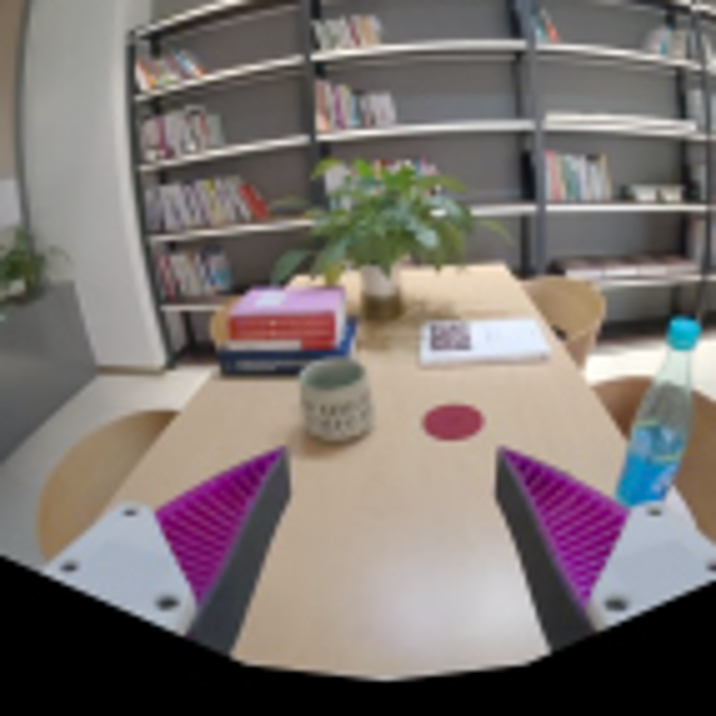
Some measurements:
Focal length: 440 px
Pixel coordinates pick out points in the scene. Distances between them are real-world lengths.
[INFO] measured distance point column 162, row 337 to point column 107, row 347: 44 centimetres.
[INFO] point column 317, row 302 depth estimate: 80 centimetres.
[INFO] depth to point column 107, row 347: 254 centimetres.
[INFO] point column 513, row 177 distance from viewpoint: 213 centimetres.
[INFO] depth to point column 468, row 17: 174 centimetres.
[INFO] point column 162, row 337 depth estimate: 255 centimetres.
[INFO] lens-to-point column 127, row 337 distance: 248 centimetres.
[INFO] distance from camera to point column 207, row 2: 184 centimetres.
